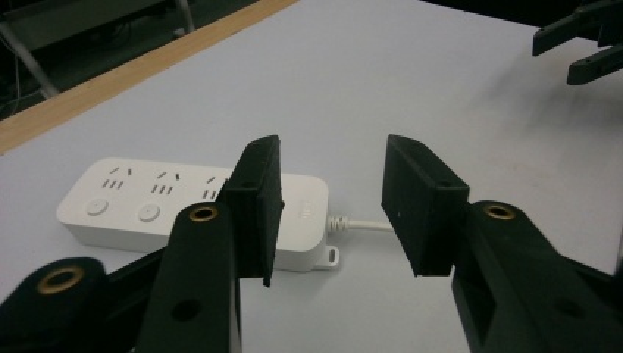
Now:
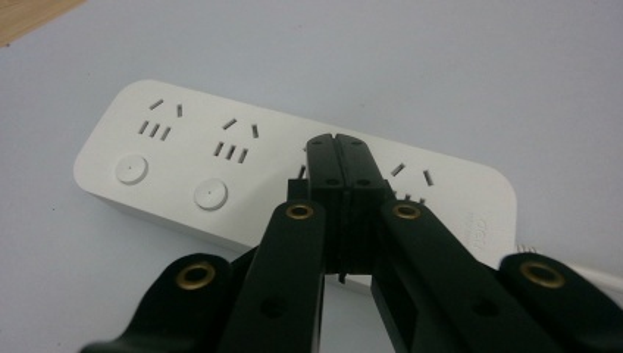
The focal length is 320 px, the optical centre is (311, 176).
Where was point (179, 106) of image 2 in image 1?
[130, 169]
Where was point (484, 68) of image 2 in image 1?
[327, 133]
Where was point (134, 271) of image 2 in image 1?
hidden
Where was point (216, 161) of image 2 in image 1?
[153, 195]
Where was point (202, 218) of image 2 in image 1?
[142, 225]
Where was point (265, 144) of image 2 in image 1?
[183, 183]
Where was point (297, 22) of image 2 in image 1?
[211, 121]
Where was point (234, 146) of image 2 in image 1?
[164, 186]
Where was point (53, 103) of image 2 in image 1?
[36, 186]
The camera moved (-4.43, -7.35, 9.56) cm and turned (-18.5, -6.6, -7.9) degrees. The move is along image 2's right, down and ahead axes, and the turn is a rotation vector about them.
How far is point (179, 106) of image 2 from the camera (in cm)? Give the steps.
Match in image 1: (130, 169)
Lens distortion: small
Corrected for the turn = (130, 169) rotated by (18.5, 6.6, 7.9) degrees = (175, 41)
Disparity in y = 41 − 106 = -65 px
Pixels from centre = 41 − 176 = -135 px
Depth = (focal length × move down − pixels from centre × move ahead) / disparity = (320 × (-7.35) − (-135) × 9.56) / (-65) = (-2352 − (-1290.6)) / (-65) = -1061.4 / (-65) = 16.3 cm
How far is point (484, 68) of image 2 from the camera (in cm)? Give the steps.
Match in image 1: (327, 133)
Lens distortion: small
Corrected for the turn = (327, 133) rotated by (18.5, 6.6, 7.9) degrees = (382, 23)
Disparity in x = 382 − 484 = -102 px
Pixels from centre = 382 − 311 = 71 px
Depth = (focal length × move right − pixels from centre × move ahead) / disparity = (320 × (-4.43) − 71 × 9.56) / (-102) = (-1417.6 − 678.76) / (-102) = -2096.36 / (-102) = 20.6 cm
